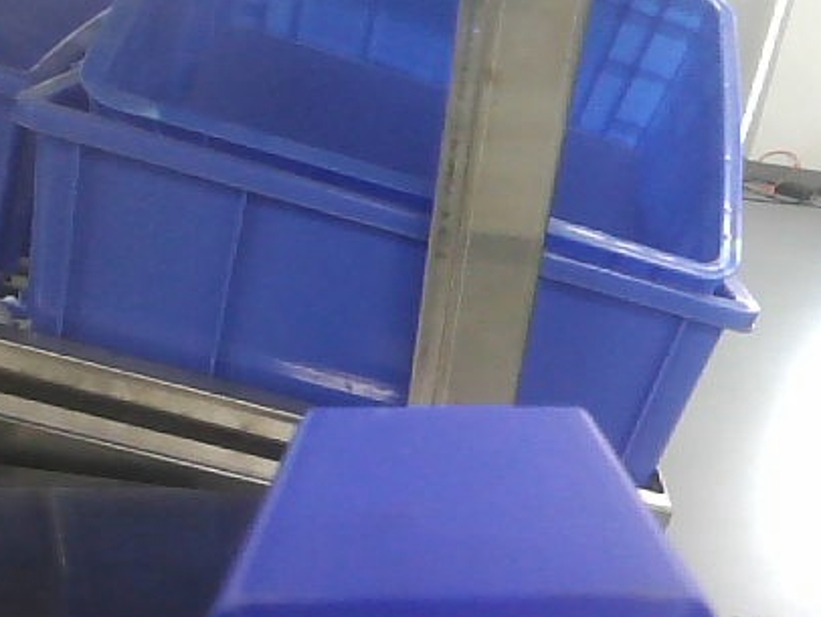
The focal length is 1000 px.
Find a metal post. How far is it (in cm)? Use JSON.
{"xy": [522, 23], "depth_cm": 49.5}
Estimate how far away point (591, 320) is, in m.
0.645
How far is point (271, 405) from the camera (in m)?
0.659
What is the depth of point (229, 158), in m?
0.599
